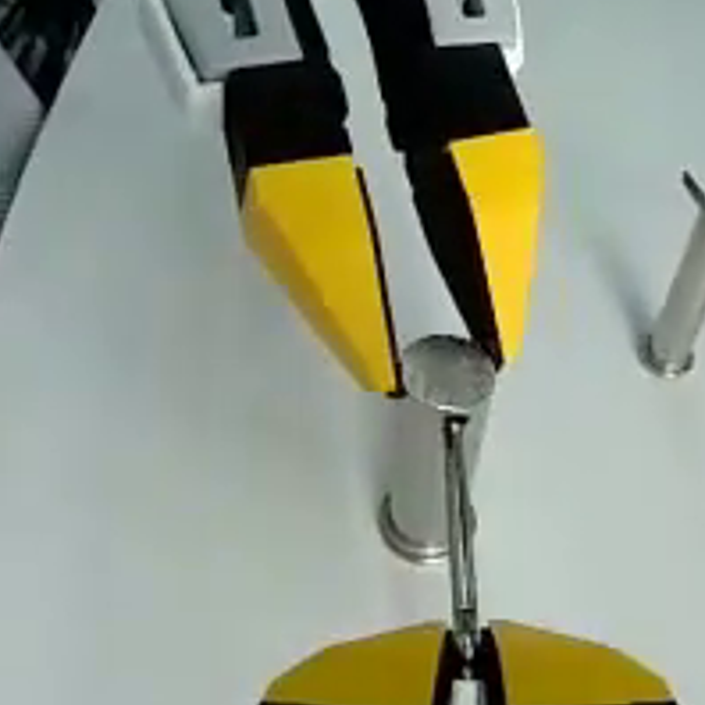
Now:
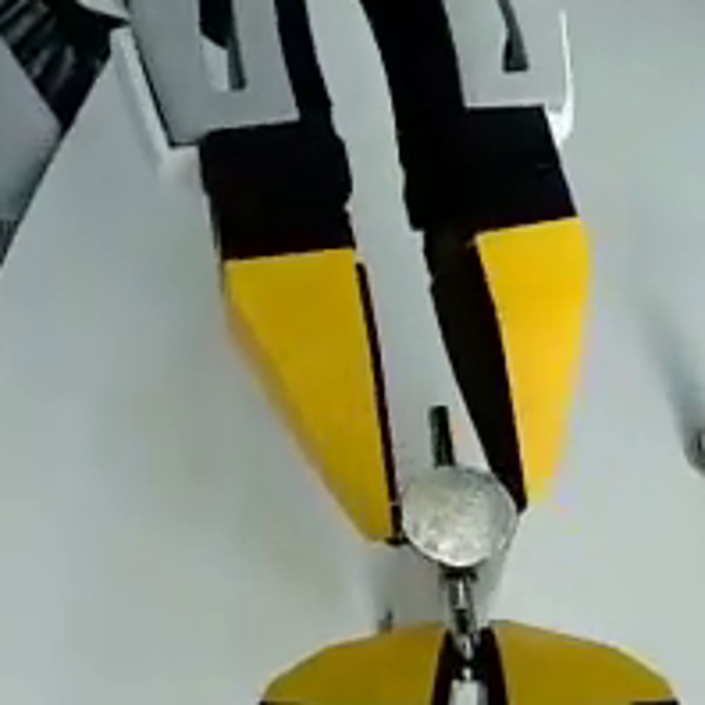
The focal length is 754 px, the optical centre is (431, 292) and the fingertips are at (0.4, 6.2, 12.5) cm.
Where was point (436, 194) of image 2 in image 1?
[412, 120]
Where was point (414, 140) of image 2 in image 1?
[392, 79]
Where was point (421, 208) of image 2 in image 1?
[401, 133]
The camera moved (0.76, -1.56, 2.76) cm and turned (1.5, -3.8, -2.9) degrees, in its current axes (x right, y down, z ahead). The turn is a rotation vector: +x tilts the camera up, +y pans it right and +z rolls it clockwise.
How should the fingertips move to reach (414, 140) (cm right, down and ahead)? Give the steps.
Same point in image 1: (392, 79)
Lens distortion: too large to triangulate
Depth by eye ≈ 13.8 cm
Right of the camera = (x − centre x) × depth / focal length = (414 − 431) × 13.8 / 754 = -0.3 cm
Down from the camera = (y − centre y) × depth / focal length = (140 − 292) × 13.8 / 754 = -2.8 cm
From the fingertips = (right, down, depth) − fingertips = (-0.3, -2.8, 13.8) − (0.4, 6.2, 12.5) = (-0.7, -9.0, 1.3) cm
Between the fingers? no
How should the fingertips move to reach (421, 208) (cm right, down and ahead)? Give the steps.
Same point in image 1: (401, 133)
Lens distortion: small
With the camera's turn undone = (401, 133) rotated by (-1.5, 3.8, 2.9) degrees = (459, 153)
Parallax in y = 153 − 208 = -55 px
Pixels from centre = 153 − 292 = -139 px
Depth = (focal length × move down − pixels from centre × move ahead) / parallax = (754 × (-1.56) − (-139) × 2.76) / (-55) = (-1176.24 − (-383.64)) / (-55) = -792.6 / (-55) = 14.4 cm
Right of the camera = (x − centre x) × depth / focal length = (421 − 431) × 14.4 / 754 = -0.2 cm
Down from the camera = (y − centre y) × depth / focal length = (208 − 292) × 14.4 / 754 = -1.6 cm
From the fingertips = (right, down, depth) − fingertips = (-0.2, -1.6, 14.4) − (0.4, 6.2, 12.5) = (-0.6, -7.8, 1.9) cm
Between the fingers? no
